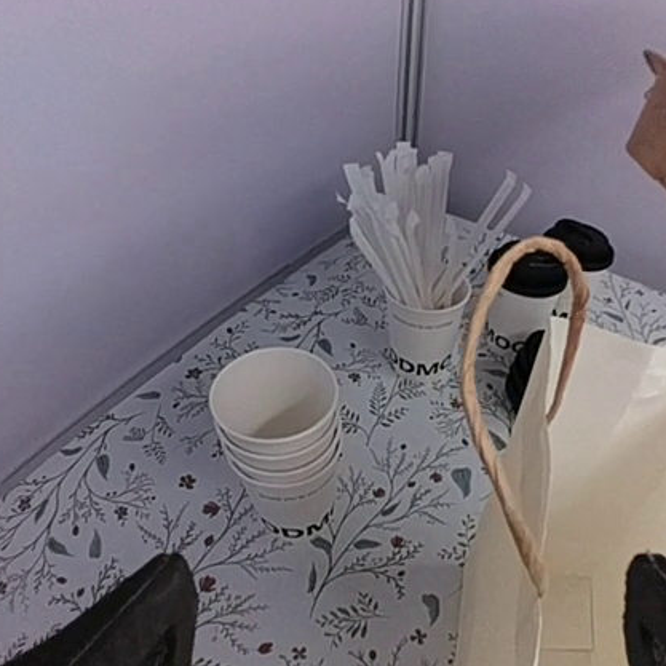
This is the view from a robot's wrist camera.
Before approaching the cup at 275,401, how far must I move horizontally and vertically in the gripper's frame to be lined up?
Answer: The alignment correction needed for the cup at 275,401 in gripper coordinates is 101mm left and 144mm down.
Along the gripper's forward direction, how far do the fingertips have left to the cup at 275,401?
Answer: The cup at 275,401: 271mm.
